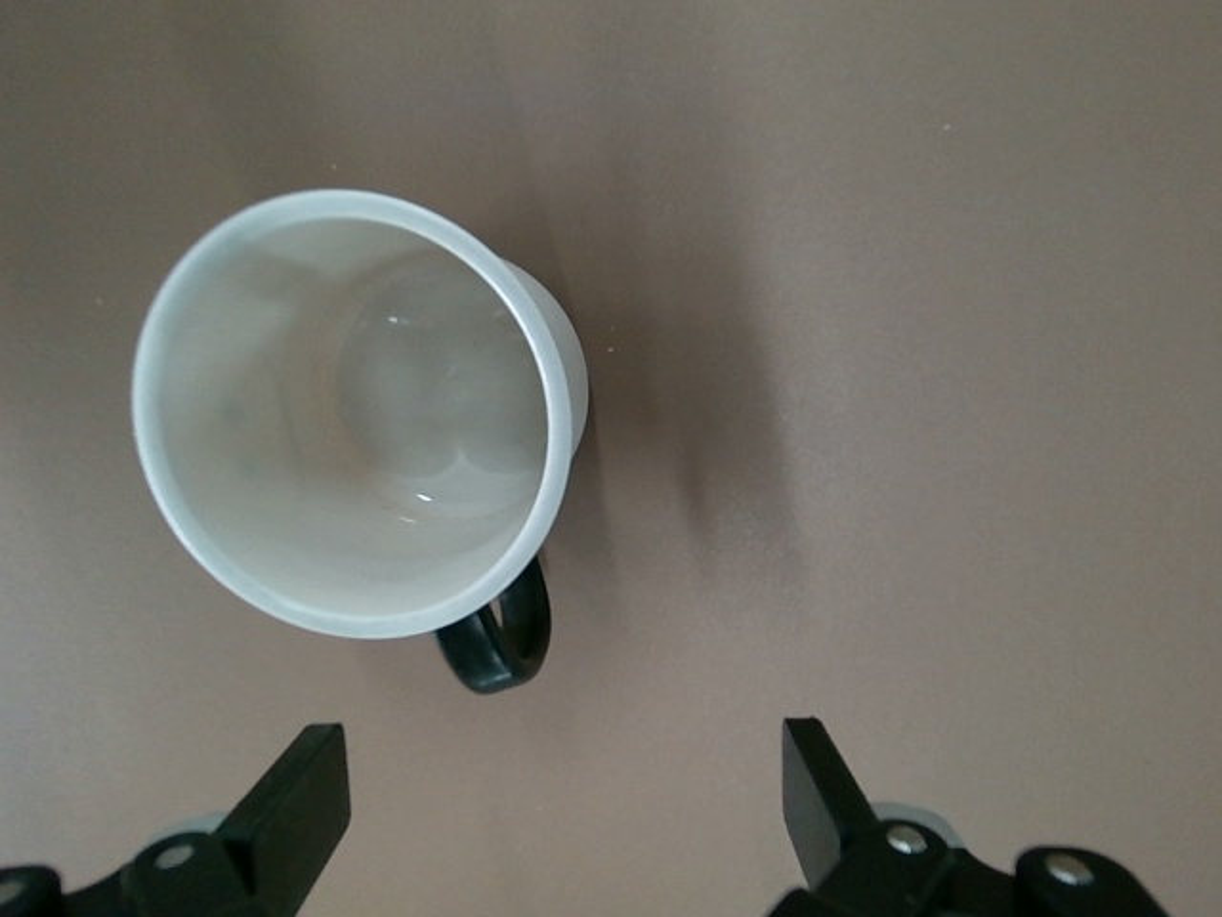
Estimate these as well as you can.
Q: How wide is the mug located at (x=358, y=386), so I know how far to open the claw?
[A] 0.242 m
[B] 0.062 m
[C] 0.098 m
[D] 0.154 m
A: C
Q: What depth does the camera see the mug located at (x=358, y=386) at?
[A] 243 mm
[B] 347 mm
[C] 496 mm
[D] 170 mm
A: A
